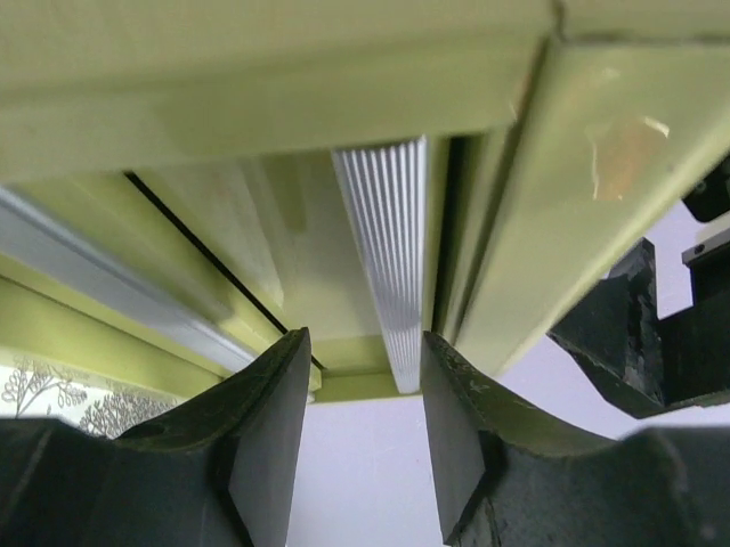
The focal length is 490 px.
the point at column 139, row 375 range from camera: 16.5 cm
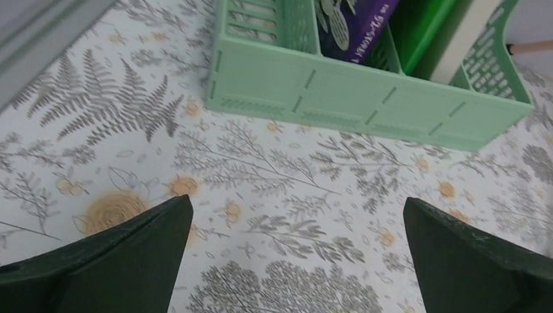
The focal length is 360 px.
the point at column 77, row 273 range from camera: 7.7 cm
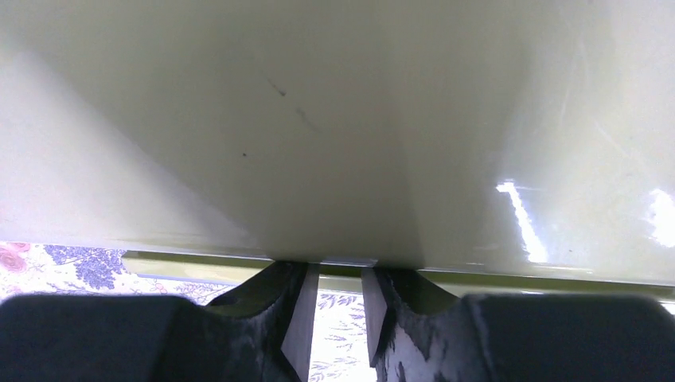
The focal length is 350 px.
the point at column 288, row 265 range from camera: 10.0 cm
